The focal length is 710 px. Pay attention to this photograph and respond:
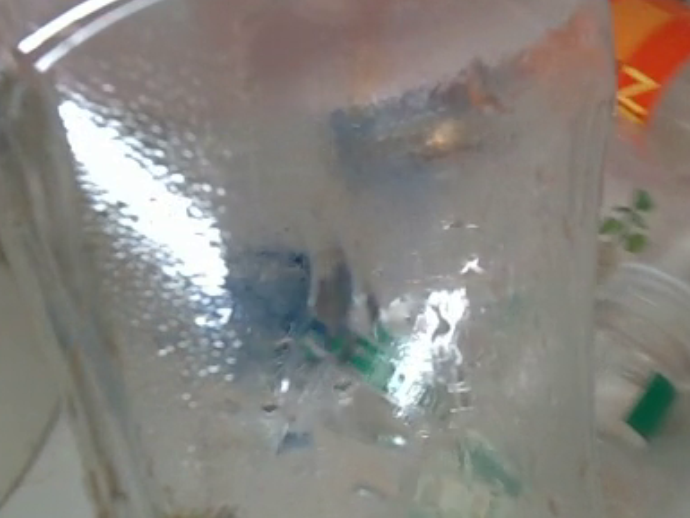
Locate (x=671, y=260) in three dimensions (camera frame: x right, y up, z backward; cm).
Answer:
(12.6, 0.0, -26.0)

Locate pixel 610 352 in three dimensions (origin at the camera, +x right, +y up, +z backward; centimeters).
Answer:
(8.3, -2.9, -21.2)

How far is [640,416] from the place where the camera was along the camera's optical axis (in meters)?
0.198

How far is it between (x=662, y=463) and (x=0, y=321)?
423mm

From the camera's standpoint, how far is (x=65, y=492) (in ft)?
1.422

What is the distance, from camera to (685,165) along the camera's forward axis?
0.844 ft

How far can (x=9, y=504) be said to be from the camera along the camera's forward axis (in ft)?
1.527

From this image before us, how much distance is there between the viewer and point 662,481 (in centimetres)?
21.6

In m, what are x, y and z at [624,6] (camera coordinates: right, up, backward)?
(0.109, 0.098, -0.268)

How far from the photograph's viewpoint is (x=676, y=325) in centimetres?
20.8

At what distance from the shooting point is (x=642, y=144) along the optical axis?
252 millimetres

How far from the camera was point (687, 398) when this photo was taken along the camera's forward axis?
0.226m

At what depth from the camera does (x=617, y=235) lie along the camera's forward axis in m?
0.243
